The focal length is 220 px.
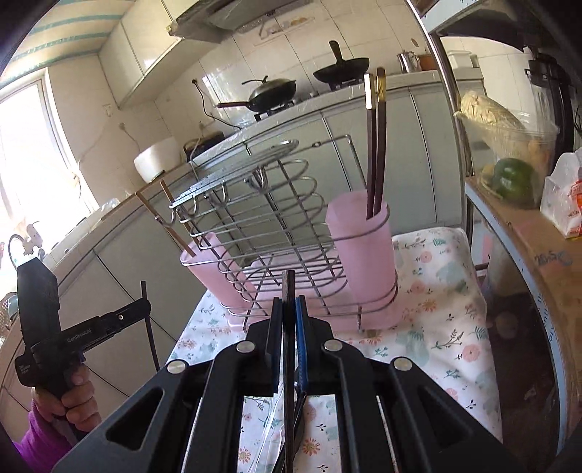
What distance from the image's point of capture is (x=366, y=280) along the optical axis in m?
0.217

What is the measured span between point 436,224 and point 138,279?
1416mm

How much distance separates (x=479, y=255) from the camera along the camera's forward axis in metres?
0.743

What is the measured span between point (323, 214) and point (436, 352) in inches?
38.22

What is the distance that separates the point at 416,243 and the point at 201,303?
445 mm

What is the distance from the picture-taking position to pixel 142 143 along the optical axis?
1.336 meters

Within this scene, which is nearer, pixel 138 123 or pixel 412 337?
pixel 412 337

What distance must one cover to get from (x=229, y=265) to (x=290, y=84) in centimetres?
113.1

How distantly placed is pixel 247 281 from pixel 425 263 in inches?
10.80

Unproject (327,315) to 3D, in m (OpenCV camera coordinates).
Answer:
(0.049, 0.086, 0.272)

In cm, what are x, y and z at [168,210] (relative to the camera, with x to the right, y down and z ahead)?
(-59.0, -17.9, 97.0)

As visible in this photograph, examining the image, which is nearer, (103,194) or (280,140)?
(280,140)

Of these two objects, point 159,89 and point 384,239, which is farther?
point 159,89

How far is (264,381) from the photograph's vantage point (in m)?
0.065

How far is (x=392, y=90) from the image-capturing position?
0.654m

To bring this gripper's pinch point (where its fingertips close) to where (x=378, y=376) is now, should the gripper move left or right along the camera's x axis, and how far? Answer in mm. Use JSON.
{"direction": "right", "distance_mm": 30}

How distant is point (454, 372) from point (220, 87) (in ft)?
6.072

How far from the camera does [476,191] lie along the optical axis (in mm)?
338

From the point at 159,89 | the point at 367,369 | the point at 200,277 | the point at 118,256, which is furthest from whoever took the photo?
the point at 159,89

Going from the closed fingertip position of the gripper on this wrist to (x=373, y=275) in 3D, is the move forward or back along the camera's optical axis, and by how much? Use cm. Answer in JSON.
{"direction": "forward", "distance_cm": 8.1}

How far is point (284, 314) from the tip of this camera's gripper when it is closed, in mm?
17

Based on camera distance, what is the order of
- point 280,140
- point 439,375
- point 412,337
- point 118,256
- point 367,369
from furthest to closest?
1. point 280,140
2. point 118,256
3. point 412,337
4. point 439,375
5. point 367,369

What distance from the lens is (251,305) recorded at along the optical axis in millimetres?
338

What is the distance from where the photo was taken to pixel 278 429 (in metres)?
0.197

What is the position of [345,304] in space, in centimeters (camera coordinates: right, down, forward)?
(6.5, 6.6, 25.0)

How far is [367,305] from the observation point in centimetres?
24.7

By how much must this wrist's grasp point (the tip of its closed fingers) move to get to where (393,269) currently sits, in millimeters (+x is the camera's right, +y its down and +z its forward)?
(112, -13, 95)
